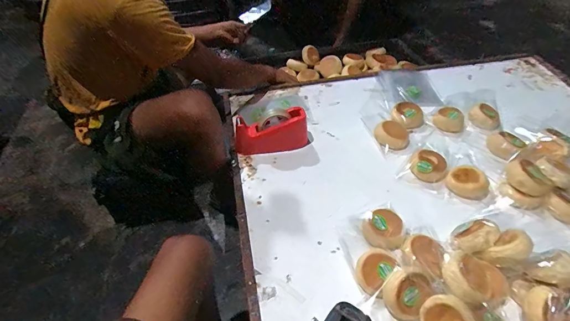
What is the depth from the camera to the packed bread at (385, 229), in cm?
70.6
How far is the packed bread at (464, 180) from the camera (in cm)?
79.9
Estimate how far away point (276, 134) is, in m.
0.865
